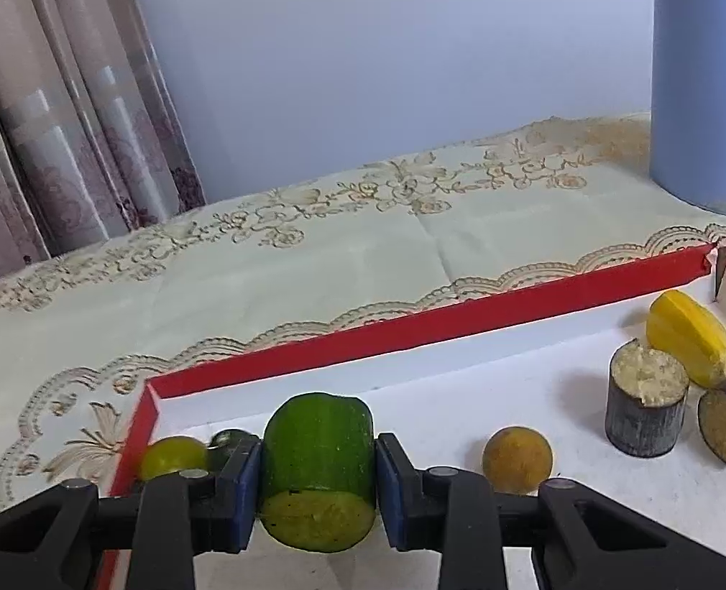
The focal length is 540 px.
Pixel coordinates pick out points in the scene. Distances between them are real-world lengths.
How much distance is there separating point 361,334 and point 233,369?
65mm

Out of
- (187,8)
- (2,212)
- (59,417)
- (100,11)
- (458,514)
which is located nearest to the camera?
(458,514)

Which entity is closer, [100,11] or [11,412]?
[11,412]

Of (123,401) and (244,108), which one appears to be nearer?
(123,401)

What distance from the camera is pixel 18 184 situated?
72.2 cm

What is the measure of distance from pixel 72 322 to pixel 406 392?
0.292 metres

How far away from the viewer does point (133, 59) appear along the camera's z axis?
1.010m

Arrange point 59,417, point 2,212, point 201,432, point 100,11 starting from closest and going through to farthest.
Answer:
point 201,432 → point 59,417 → point 2,212 → point 100,11

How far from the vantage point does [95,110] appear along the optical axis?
2.930ft

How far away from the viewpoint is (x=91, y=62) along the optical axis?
2.841 feet

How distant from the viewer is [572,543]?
7.1 cm

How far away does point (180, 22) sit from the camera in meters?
1.058

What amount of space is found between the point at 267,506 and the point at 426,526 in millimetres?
49

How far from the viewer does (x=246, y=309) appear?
0.358 meters

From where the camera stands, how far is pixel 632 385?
189 mm

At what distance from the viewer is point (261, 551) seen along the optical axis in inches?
7.70

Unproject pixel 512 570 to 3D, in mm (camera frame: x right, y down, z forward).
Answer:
(53, 92, 160)

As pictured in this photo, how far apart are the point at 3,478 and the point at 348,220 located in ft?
1.047

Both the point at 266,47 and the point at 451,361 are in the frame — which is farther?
the point at 266,47

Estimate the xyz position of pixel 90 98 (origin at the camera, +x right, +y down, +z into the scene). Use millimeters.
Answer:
(-506, -378, 874)

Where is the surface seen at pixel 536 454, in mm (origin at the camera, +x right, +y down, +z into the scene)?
(66, 59, 188)

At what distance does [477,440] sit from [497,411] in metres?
0.019

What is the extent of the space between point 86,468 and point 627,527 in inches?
10.53
